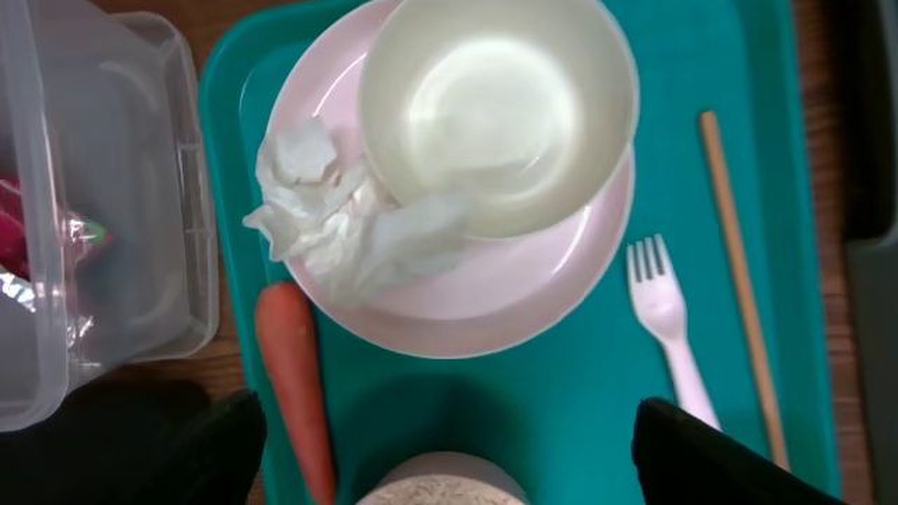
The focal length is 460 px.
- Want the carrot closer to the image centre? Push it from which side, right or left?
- Left
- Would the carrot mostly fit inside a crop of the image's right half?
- No
